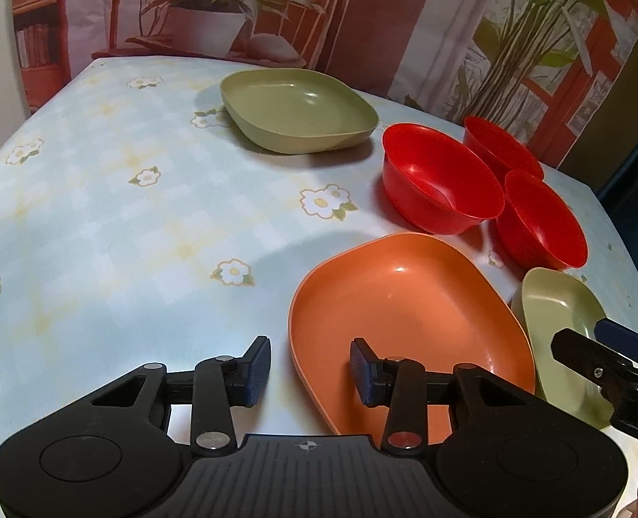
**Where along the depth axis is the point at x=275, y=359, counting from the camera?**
6.4 inches.

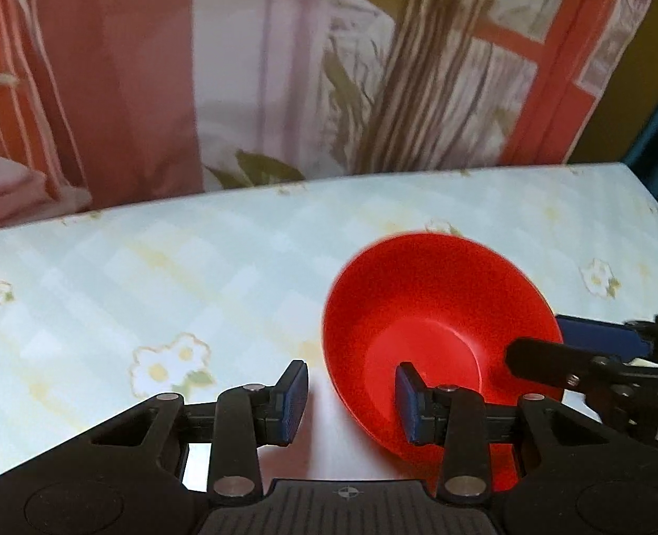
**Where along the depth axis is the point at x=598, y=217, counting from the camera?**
11.7 inches.

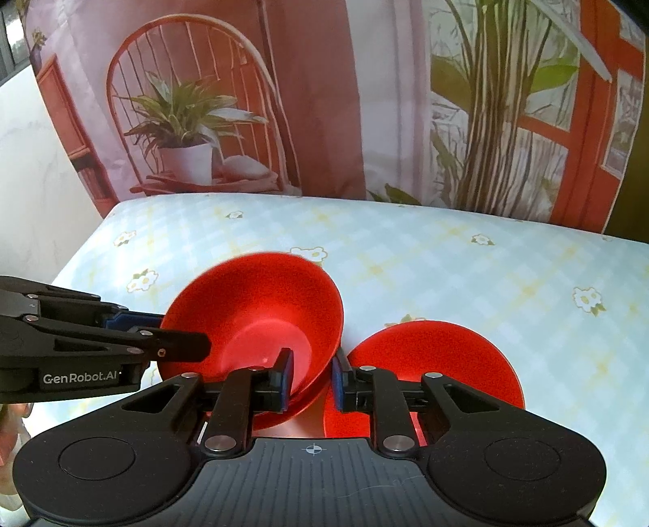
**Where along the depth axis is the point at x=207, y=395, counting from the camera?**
3.3 inches.

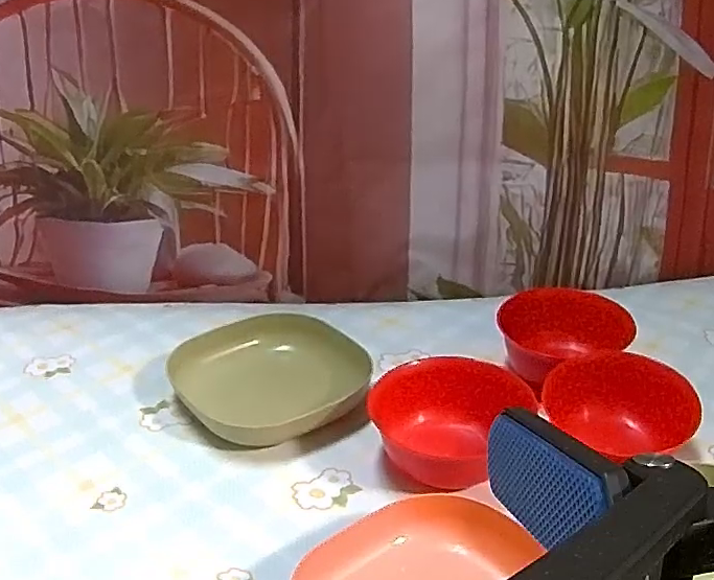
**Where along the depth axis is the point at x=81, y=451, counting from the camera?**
20.7 inches.

